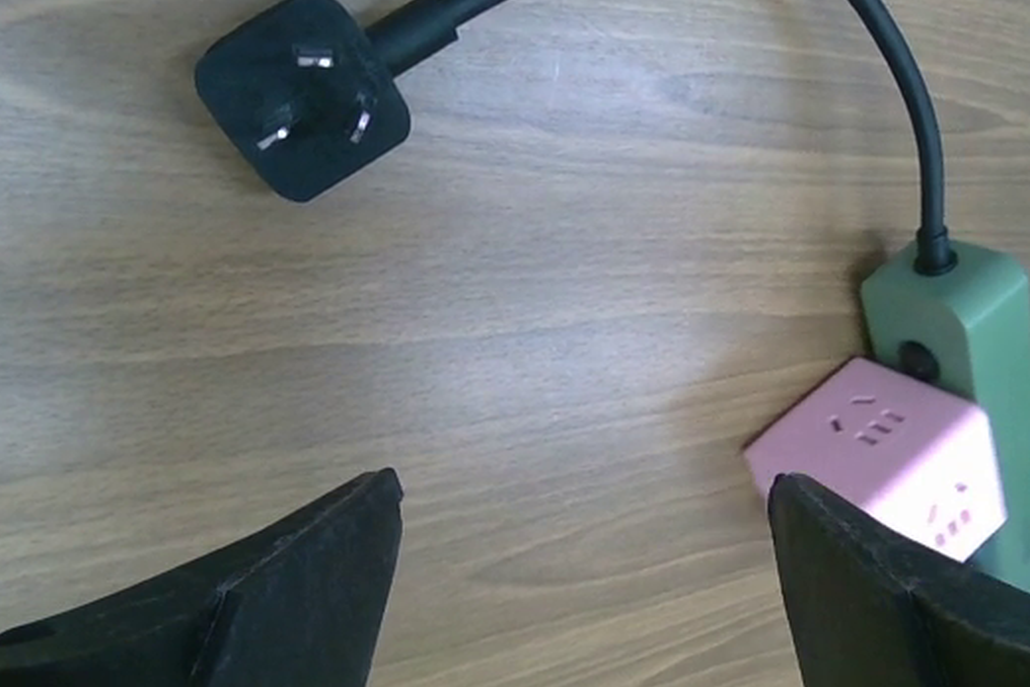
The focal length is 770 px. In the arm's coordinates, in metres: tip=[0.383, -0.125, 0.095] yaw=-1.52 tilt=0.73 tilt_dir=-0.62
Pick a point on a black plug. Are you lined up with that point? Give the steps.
Black plug: pixel (296, 83)
Spot straight below the gripper: (454, 376)
Error right in the image ~ -0.035 m
Error up in the image ~ 0.075 m
Image right, in the arm's axes = (cos(yaw), sin(yaw)) = (cos(-1.52), sin(-1.52)) = (0.051, -0.999)
Image up, in the arm's axes = (-sin(yaw), cos(yaw)) = (0.999, 0.051)
Move = error right * image right + error up * image up = -0.035 * (0.051, -0.999) + 0.075 * (0.999, 0.051) = (0.073, 0.039) m
Target = tip + move = (0.383, -0.125) + (0.073, 0.039) = (0.456, -0.086) m
Distance to move = sqrt(0.073**2 + 0.039**2) = 0.083 m
Lined up (within 0.02 m)? 0.083 >= 0.02, so no
